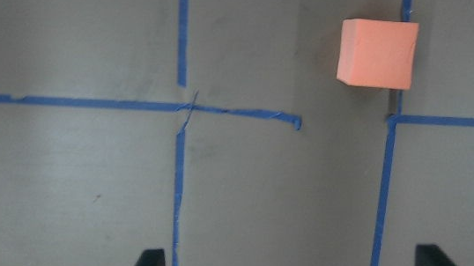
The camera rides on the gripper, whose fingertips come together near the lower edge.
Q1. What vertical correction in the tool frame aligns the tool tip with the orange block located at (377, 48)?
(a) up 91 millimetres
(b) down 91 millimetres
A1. (a)

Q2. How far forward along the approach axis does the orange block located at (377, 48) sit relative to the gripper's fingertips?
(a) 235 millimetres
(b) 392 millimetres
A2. (a)

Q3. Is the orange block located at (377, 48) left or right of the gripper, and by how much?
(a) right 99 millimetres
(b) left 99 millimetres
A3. (a)

